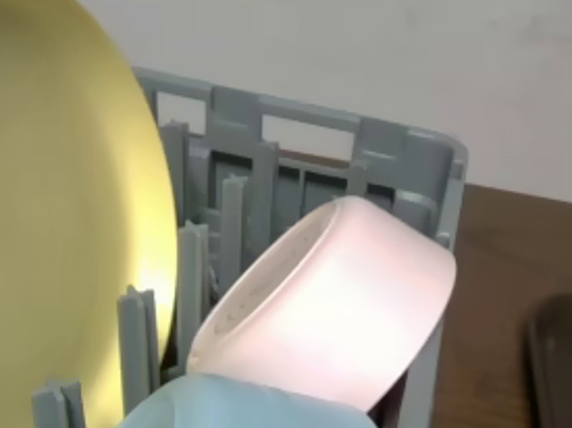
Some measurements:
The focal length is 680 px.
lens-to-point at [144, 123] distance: 0.33 m
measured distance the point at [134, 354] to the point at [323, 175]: 0.21 m
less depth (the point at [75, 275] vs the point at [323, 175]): the point at [75, 275]
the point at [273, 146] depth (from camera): 0.45 m
